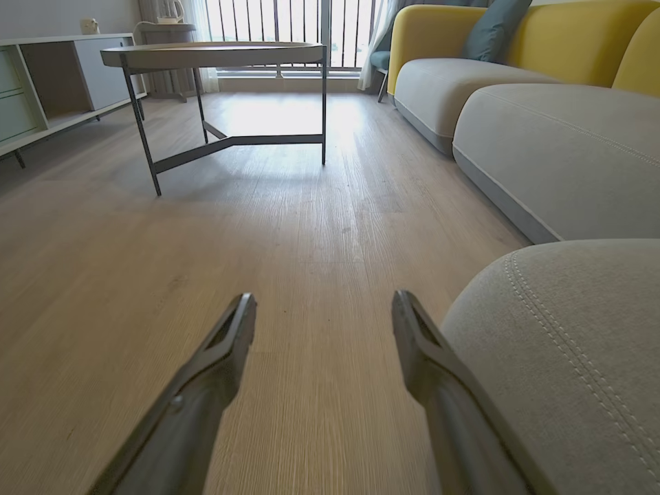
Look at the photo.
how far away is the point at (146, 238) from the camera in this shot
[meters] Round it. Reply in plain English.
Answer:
Roughly 1.0 m from the viewpoint.
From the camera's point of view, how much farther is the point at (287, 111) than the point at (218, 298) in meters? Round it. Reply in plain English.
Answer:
by 1.6 m
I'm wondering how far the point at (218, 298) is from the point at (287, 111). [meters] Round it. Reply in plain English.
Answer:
2.0 m or so.
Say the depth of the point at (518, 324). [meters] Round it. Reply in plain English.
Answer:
0.3 m, roughly.
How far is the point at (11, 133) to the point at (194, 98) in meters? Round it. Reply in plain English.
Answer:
Best guess: 1.9 m.
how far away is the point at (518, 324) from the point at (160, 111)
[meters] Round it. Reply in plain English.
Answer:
I'd say 2.8 m.
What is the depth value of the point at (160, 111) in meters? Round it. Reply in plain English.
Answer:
Depth: 2.5 m.
